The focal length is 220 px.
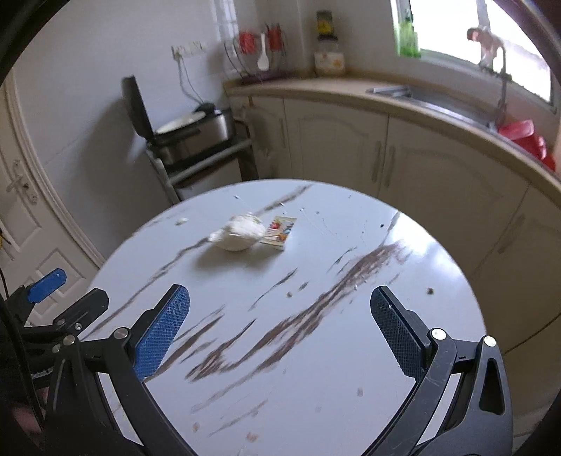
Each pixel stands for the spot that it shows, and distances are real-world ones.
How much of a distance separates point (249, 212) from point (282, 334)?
205 millimetres

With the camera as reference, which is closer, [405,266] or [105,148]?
[405,266]

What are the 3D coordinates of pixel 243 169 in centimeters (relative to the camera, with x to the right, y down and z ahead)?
(-16.4, -27.7, 102.4)

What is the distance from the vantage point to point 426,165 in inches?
19.16

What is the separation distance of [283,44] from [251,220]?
3.925 ft

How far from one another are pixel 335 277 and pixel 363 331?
74 mm

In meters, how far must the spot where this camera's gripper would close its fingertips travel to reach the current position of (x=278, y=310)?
0.11

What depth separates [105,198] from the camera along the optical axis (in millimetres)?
881

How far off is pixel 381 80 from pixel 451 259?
1050 millimetres

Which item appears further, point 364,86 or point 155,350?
point 364,86

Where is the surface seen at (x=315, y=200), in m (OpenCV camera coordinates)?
(0.061, -0.042, 0.347)

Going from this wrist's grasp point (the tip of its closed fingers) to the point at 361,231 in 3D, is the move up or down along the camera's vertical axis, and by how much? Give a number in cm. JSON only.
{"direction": "up", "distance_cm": 3.0}

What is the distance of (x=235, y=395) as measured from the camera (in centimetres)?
16.0

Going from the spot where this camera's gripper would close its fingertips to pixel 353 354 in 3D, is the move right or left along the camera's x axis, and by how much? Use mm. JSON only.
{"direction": "right", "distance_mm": 74}

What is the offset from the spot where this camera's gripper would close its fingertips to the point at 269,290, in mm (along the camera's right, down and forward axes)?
(-10, 37, 115)

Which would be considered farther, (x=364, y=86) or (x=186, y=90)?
(x=186, y=90)

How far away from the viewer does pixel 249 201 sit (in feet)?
1.22

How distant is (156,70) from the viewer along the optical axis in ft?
2.42

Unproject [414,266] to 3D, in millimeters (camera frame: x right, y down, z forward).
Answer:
(174, 51, 232)

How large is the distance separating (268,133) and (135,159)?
70.1 cm

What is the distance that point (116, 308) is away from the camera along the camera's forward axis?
239 millimetres

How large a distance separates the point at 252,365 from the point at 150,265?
0.723ft

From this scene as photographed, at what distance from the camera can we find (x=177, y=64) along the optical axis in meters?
0.78

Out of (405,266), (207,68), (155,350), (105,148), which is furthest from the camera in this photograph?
(207,68)

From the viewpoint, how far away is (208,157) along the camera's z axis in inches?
33.73

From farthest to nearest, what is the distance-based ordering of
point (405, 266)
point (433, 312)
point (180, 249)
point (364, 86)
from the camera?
point (364, 86)
point (180, 249)
point (405, 266)
point (433, 312)

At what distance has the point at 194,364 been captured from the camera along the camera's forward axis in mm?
185
